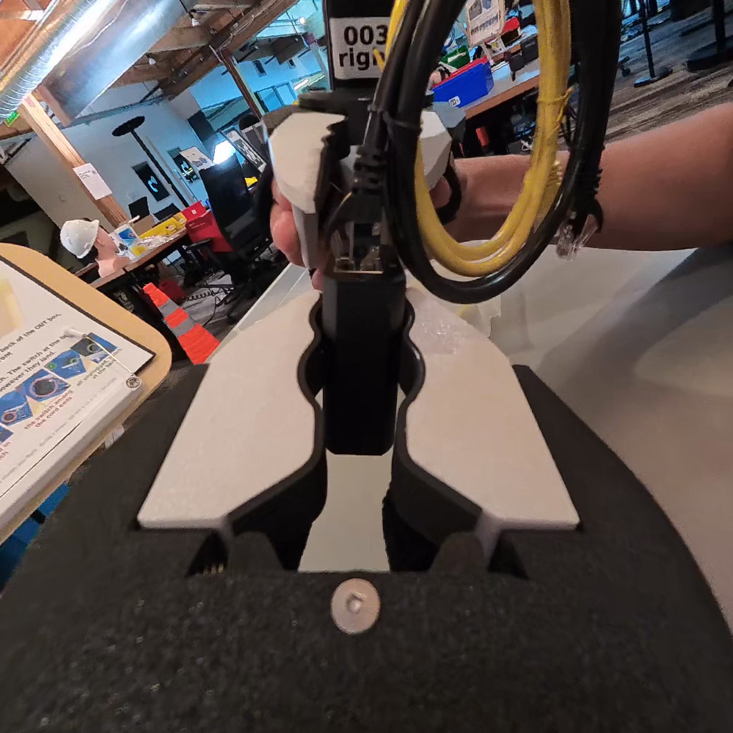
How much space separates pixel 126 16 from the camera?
12.428 ft

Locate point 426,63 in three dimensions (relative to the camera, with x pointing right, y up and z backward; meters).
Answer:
(0.013, 0.063, -0.077)

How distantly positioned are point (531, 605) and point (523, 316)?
1.275ft

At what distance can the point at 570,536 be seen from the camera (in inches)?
2.51

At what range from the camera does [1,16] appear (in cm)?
345.5

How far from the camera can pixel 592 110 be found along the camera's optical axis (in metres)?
0.106

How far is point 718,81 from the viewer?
2339 mm

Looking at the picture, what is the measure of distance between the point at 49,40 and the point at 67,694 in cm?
568.5

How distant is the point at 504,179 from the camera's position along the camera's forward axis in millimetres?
263

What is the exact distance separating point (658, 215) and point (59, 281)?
564 mm

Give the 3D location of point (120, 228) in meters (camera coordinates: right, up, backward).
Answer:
(-1.568, 0.910, -2.504)

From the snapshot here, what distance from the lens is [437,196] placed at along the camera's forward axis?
0.643 ft

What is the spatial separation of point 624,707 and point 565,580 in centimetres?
1.4

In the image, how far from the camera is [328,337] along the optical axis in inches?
4.15

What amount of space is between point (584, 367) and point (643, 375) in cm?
4.0

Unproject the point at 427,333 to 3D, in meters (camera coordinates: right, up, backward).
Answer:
(0.016, 0.010, -0.103)

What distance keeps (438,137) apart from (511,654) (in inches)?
5.91

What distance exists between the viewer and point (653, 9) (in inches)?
146.93
